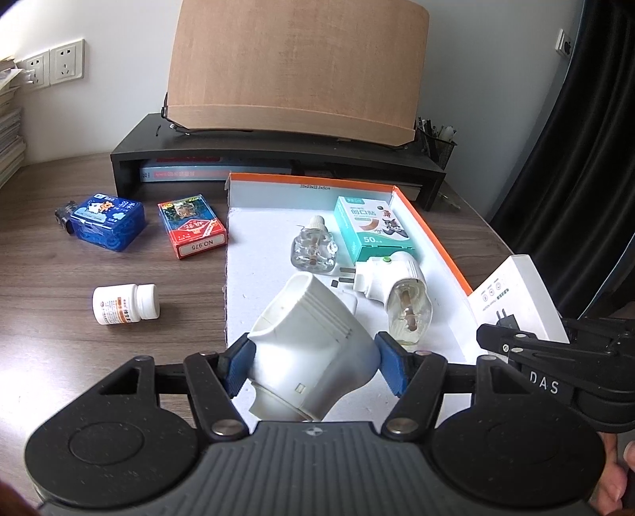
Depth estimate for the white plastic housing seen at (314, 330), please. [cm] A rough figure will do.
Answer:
11 cm
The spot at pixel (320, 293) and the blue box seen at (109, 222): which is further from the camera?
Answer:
the blue box seen at (109, 222)
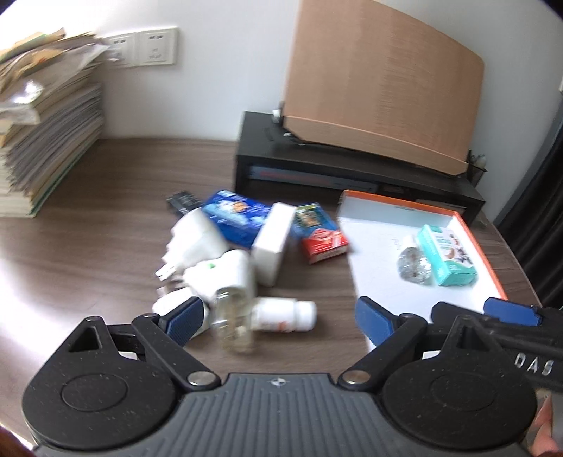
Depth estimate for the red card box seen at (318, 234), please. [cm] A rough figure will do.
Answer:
34 cm
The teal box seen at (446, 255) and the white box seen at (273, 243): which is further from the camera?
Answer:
the teal box
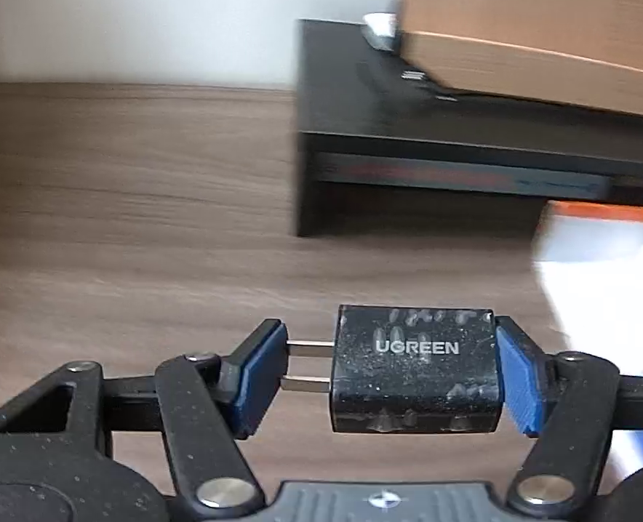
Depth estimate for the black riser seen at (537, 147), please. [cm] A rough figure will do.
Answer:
31 cm
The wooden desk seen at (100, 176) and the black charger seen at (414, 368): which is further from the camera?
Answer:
the wooden desk
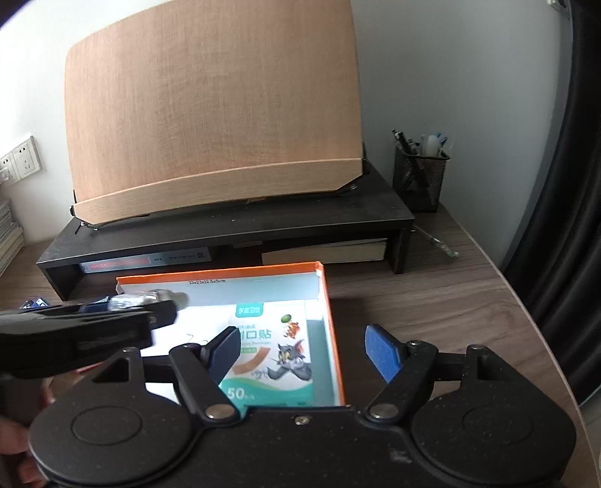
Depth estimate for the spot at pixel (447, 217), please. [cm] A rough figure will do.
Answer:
41 cm
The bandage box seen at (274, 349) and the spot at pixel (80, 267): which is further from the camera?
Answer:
the spot at pixel (80, 267)
